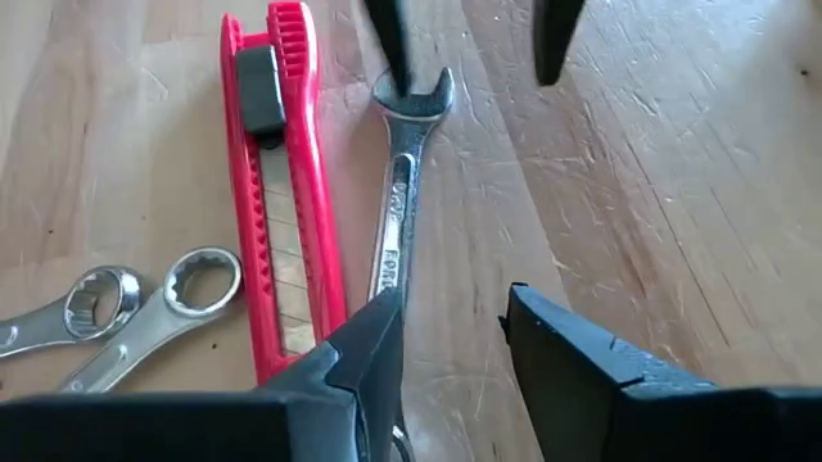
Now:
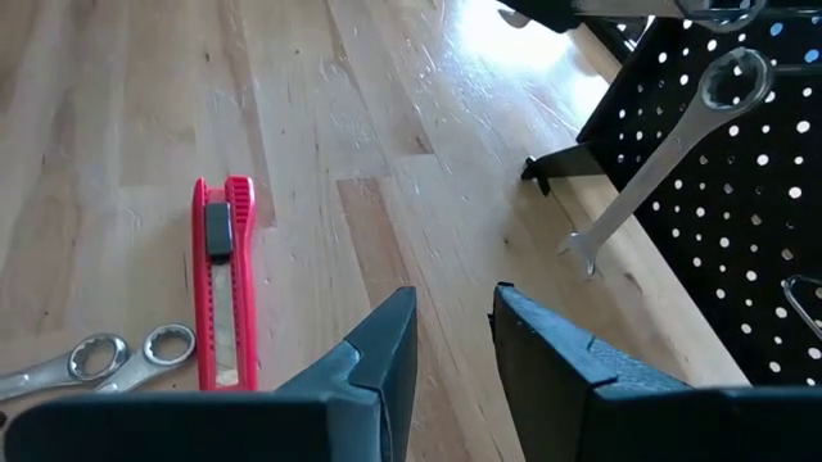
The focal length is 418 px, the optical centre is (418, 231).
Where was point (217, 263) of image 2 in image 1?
[269, 146]
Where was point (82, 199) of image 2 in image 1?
[97, 67]
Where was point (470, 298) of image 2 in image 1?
[735, 186]
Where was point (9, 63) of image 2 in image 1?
out of view
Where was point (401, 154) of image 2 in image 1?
out of view
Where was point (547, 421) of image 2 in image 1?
on the gripper
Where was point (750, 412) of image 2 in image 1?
on the gripper
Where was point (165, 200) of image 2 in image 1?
[201, 57]
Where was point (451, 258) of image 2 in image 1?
[686, 112]
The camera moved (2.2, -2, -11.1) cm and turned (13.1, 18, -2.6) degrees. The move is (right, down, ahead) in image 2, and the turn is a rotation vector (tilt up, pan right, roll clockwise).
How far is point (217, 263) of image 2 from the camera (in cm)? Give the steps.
Same point in image 1: (269, 146)
Lens distortion: small
Corrected for the turn = (269, 146) rotated by (-13.1, -18, 2.6) degrees = (105, 226)
Parallax in x = 105 - 217 = -112 px
Pixels from centre = 105 - 418 = -313 px
Depth = (focal length * move right - pixels from centre * move ahead) / parallax = (418 * 2.2 - (-313) * (-11.1)) / (-112) = (919.6 - 3474.3) / (-112) = -2554.7 / (-112) = 22.8 cm
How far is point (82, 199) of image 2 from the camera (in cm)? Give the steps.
Same point in image 1: (97, 67)
Lens distortion: small
Corrected for the turn = (97, 67) rotated by (-13.1, -18, 2.6) degrees = (-135, 110)
Parallax in x = -135 - 82 = -217 px
Pixels from centre = -135 - 418 = -553 px
Depth = (focal length * move right - pixels from centre * move ahead) / parallax = (418 * 2.2 - (-553) * (-11.1)) / (-217) = (919.6 - 6138.3) / (-217) = -5218.7 / (-217) = 24.0 cm
